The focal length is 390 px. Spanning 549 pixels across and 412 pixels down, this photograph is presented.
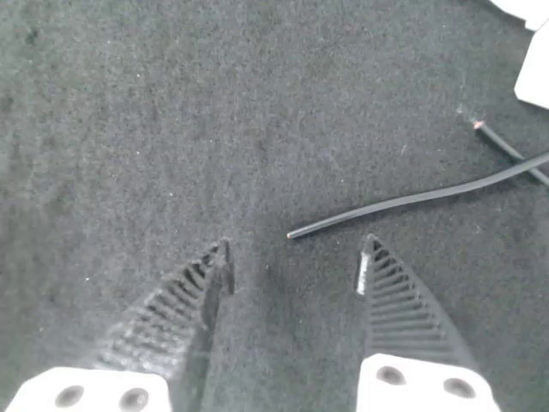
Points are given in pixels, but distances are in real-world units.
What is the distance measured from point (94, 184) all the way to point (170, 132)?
3.3 cm

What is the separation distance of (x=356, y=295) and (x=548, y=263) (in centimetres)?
6.4

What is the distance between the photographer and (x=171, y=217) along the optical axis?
0.450 feet

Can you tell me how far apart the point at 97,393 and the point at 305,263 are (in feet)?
0.26

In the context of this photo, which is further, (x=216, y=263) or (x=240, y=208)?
(x=240, y=208)

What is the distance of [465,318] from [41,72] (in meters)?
0.17

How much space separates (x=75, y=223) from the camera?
0.457ft

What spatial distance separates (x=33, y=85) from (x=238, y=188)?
0.272 feet

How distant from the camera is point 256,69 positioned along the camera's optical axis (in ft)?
0.45

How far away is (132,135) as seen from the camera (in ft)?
0.45

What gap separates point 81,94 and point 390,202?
11.5 centimetres

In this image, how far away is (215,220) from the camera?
136 mm

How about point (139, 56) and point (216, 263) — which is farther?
point (139, 56)

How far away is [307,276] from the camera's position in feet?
0.44

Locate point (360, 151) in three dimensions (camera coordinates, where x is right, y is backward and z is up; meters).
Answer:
(0.031, -0.133, 0.017)

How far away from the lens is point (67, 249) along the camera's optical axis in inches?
5.49

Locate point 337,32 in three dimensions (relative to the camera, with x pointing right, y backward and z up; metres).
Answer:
(0.023, -0.134, 0.058)

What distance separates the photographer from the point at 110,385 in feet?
0.22

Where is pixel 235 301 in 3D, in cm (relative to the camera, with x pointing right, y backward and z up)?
(-1.2, -13.5, -3.5)

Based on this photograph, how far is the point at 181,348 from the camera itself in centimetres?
7.8

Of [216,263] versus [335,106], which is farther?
[335,106]
